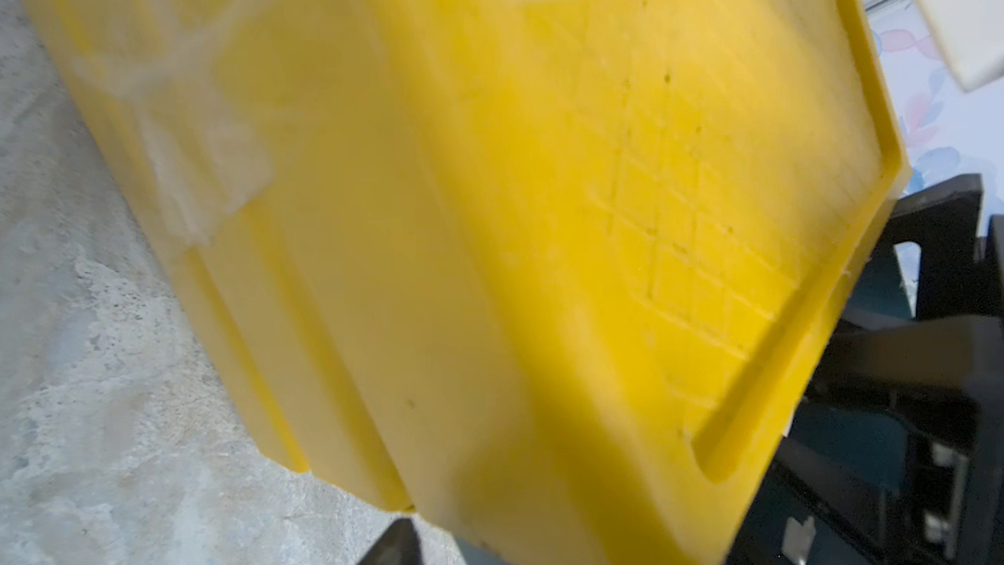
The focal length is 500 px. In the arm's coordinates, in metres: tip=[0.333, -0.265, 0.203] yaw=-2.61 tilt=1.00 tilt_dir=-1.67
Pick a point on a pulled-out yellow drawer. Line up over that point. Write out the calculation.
Pulled-out yellow drawer: at (469, 69)
Where the gripper would land: (294, 461)
Error right in the image ≈ -0.051 m, ignoring height (the point only appears right of the landing spot because of the viewpoint)
Error up in the image ≈ 0.052 m
Image right, in the arm's axes = (cos(yaw), sin(yaw)) = (cos(-2.61), sin(-2.61)) = (-0.862, -0.507)
Image up, in the arm's axes = (-sin(yaw), cos(yaw)) = (0.507, -0.862)
Move = error right × image right + error up × image up = -0.051 × (-0.862, -0.507) + 0.052 × (0.507, -0.862) = (0.070, -0.019) m
Goal = tip + move = (0.333, -0.265) + (0.070, -0.019) = (0.403, -0.284) m
Distance to move = √(0.070² + (-0.019)²) = 0.073 m
Lined up before the move (within 0.02 m)? 0.073 ≥ 0.02, so no
